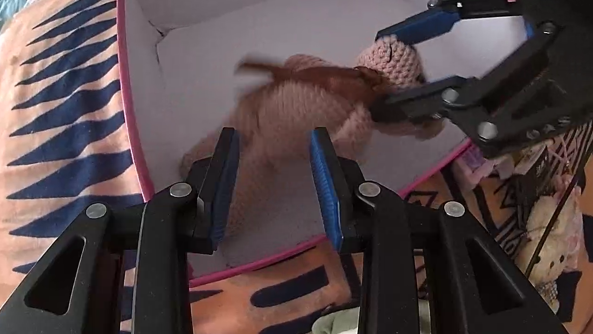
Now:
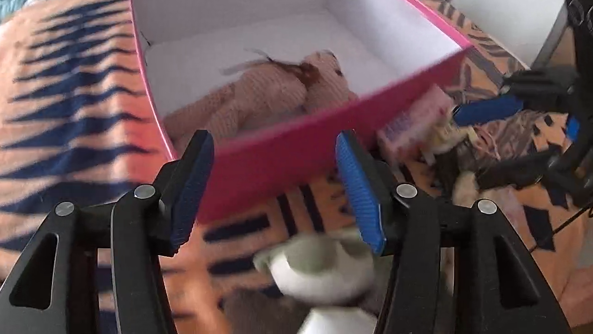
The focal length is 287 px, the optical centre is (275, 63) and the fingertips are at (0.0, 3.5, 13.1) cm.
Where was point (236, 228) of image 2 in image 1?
[288, 289]
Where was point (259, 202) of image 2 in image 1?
[316, 254]
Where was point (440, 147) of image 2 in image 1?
[520, 165]
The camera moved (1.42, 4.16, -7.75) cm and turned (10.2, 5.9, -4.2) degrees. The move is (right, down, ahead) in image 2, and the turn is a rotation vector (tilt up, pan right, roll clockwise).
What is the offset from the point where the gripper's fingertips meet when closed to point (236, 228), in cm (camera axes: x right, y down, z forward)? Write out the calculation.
In image 1: (288, 289)
Lens distortion: too large to triangulate
Estimated depth ~ 19.2 cm
Right of the camera ~ -3.0 cm
Down from the camera ~ 12.6 cm
Offset = (right, down, depth) - fingertips = (-3.0, 12.6, 19.2) - (0.0, 3.5, 13.1) = (-3.0, 9.1, 6.1) cm
Between the fingers? no
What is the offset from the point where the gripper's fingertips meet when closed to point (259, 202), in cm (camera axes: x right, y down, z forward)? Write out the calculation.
In image 1: (316, 254)
Lens distortion: too large to triangulate
Estimated depth ~ 20.6 cm
Right of the camera ~ -1.2 cm
Down from the camera ~ 10.8 cm
Offset = (right, down, depth) - fingertips = (-1.2, 10.8, 20.6) - (0.0, 3.5, 13.1) = (-1.2, 7.3, 7.5) cm
Between the fingers? no
